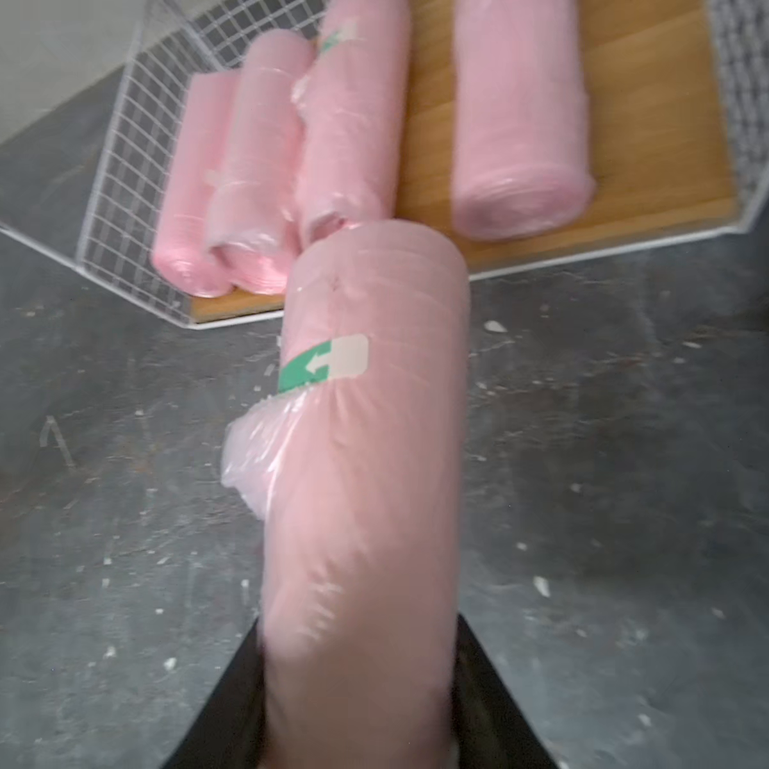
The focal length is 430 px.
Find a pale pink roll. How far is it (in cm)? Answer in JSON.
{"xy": [523, 182], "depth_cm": 16.7}
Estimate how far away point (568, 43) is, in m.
0.167
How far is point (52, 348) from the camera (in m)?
0.389
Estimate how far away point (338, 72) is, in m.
0.206
